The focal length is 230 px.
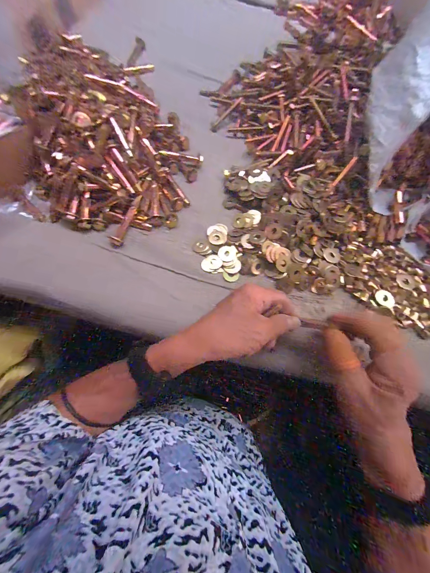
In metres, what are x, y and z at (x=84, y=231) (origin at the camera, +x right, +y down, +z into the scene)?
(-0.169, -0.072, 0.306)

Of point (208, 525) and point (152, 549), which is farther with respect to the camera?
point (208, 525)

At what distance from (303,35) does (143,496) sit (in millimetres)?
756

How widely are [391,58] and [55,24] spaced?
55.8 centimetres

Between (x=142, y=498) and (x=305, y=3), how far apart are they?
0.849m

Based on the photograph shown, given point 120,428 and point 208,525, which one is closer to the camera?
point 208,525

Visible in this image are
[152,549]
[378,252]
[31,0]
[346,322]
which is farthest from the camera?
[31,0]

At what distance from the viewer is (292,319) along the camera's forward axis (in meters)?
0.244

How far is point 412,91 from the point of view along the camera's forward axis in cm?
25.7

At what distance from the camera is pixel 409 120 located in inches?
10.00

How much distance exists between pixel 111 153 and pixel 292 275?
279 millimetres

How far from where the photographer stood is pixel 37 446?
192 millimetres

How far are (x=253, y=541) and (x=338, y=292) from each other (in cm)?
26.4

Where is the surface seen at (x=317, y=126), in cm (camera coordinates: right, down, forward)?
(14.4, -22.4, 33.0)

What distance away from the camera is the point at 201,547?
0.156m

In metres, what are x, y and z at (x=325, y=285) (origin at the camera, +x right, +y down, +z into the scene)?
(0.140, -0.002, 0.297)

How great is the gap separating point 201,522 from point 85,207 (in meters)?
0.344

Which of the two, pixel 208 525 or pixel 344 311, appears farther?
pixel 344 311

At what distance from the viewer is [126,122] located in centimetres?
32.5

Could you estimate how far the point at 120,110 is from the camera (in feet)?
1.067

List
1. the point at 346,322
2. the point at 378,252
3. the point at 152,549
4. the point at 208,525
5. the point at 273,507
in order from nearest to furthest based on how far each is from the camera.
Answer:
the point at 152,549 → the point at 208,525 → the point at 346,322 → the point at 273,507 → the point at 378,252

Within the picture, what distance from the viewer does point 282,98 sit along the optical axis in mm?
363

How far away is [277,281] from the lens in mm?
295
